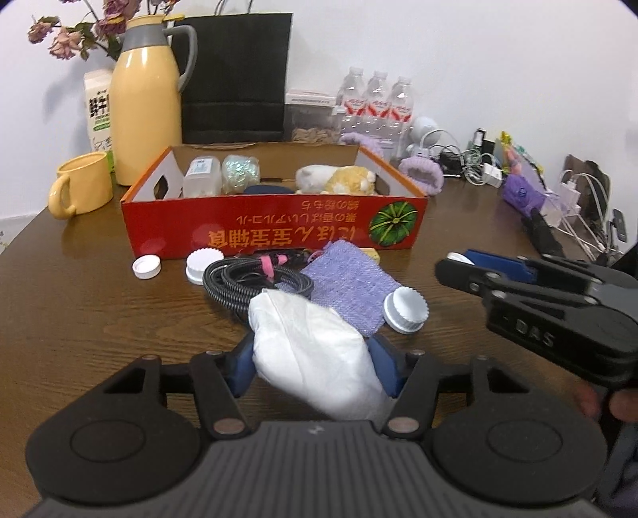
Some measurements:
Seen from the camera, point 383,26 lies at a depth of 0.542 m.
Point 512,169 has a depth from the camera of 0.708 m.
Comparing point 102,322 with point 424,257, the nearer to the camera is point 102,322.
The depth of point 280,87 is 0.518 m.
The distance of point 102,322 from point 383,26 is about 0.801 m.
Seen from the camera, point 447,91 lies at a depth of 0.660 m.
